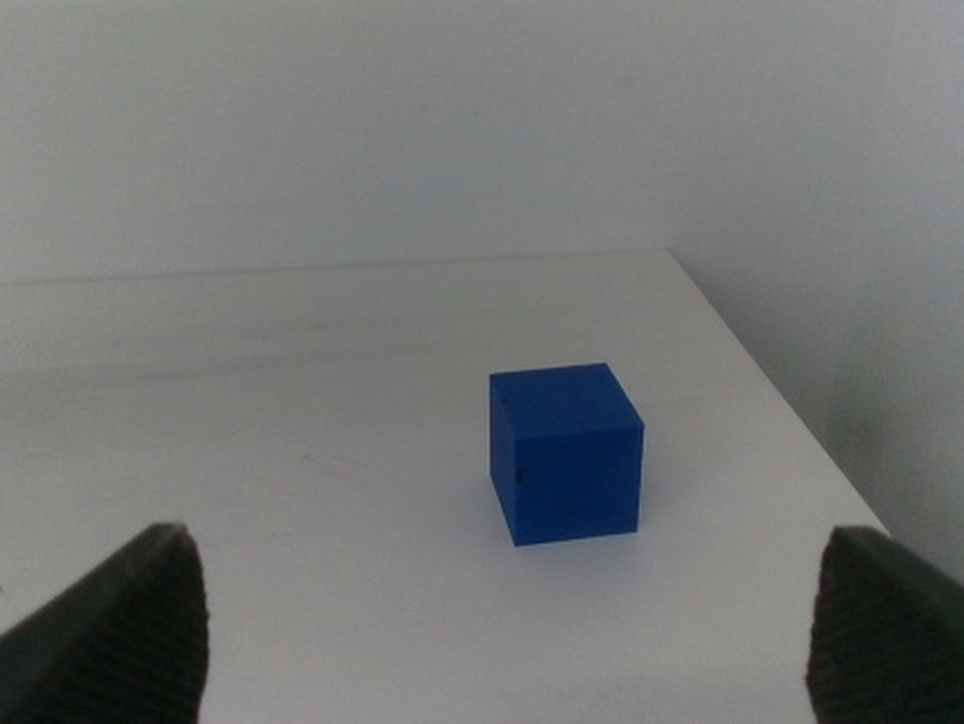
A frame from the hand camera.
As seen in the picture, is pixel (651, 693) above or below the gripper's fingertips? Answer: below
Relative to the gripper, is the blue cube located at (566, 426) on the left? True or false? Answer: false
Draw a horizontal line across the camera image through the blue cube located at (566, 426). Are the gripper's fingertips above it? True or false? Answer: false
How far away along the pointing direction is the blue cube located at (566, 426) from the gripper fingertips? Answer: 0.245 meters
